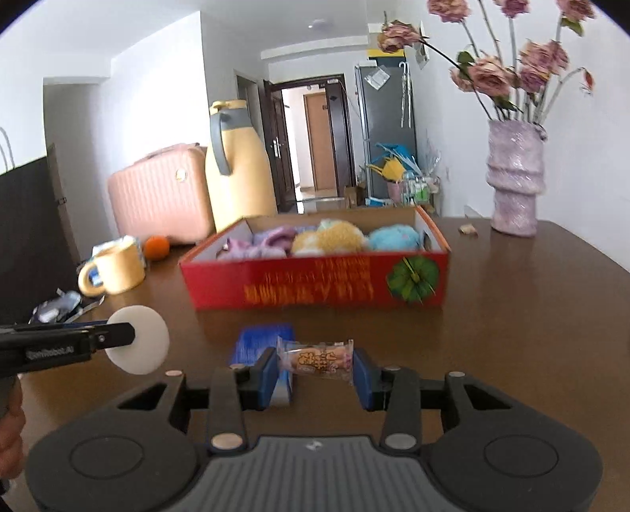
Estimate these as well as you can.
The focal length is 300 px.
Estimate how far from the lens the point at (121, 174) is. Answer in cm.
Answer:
62.3 centimeters
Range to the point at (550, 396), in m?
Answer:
0.168 meters
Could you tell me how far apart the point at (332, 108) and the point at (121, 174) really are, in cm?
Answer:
444.1 centimeters
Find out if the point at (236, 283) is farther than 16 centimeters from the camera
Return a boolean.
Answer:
true
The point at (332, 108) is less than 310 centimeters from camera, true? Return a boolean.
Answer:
false
